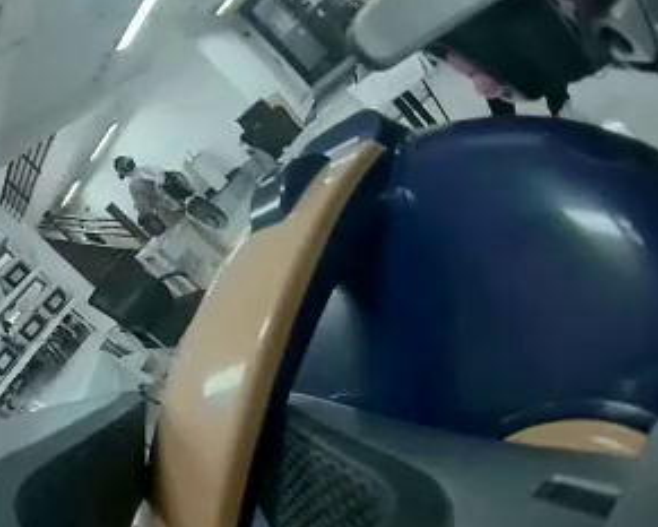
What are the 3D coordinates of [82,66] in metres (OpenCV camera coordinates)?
(-2.620, -2.282, 2.776)

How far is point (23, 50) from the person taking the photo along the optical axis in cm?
165.2

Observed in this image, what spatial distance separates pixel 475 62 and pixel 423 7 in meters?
0.042

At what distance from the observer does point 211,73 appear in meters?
4.362

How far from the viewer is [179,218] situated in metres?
3.137

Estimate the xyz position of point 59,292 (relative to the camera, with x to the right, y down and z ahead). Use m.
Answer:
(-2.245, 0.306, 2.298)

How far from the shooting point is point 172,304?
232.5 centimetres

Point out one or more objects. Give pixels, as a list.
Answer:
- tan lid handle (236,342)

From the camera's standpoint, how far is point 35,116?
2663 mm

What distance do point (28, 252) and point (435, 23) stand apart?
3459 millimetres

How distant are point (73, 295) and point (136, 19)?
106.32 inches

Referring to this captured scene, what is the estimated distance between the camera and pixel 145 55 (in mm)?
3985

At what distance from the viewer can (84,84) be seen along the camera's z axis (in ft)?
10.493

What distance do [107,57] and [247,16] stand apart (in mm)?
3206

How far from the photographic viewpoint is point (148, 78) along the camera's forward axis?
4.213m
